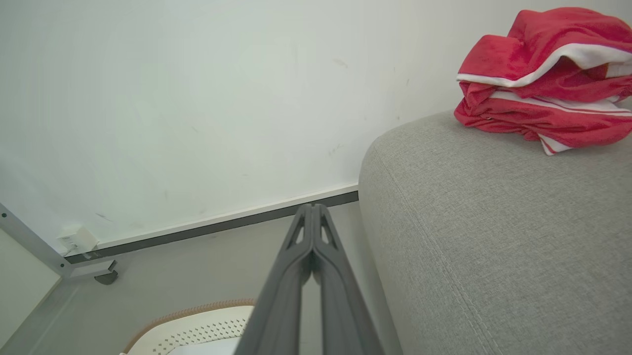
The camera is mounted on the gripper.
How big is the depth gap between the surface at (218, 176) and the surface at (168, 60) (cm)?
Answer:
19.3
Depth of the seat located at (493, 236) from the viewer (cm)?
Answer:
21.1
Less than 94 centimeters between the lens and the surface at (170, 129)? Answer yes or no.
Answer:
Yes
